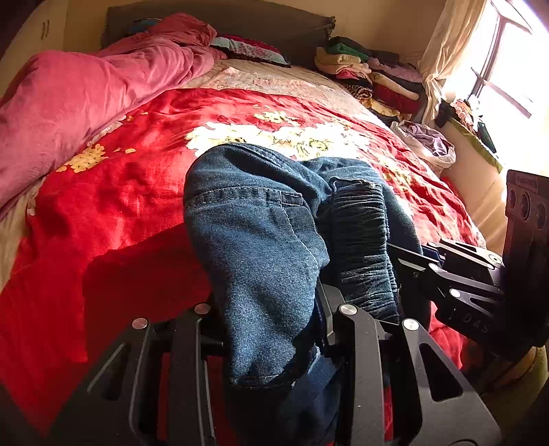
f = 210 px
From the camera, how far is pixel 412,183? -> Somewhere near 374 millimetres.
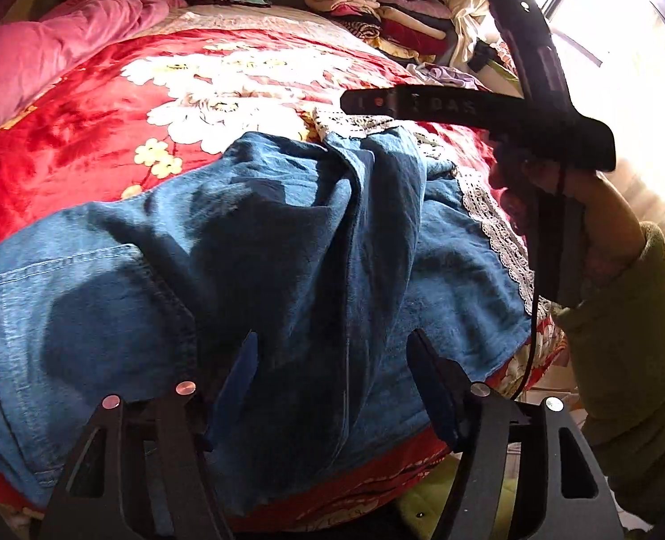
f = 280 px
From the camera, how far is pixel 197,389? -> Somewhere near 72 millimetres.
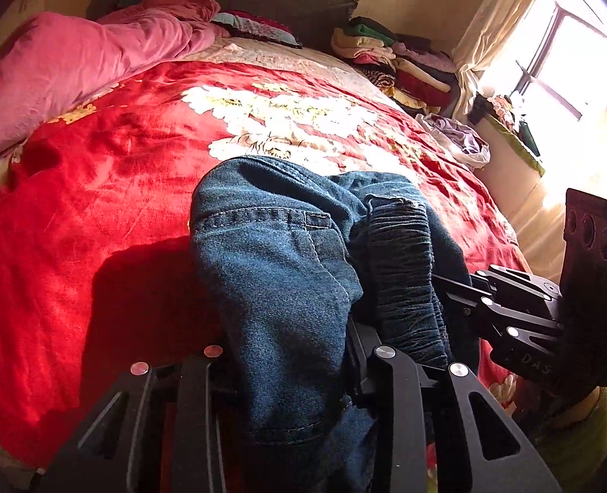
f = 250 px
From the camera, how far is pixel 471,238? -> Somewhere near 316 millimetres.
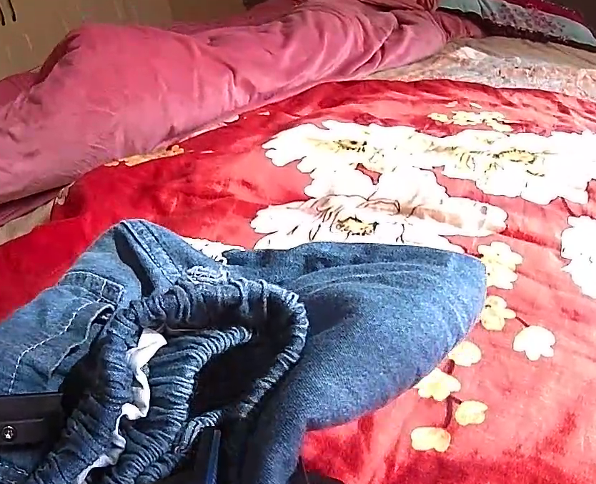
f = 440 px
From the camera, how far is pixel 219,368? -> Somewhere near 120 millimetres.
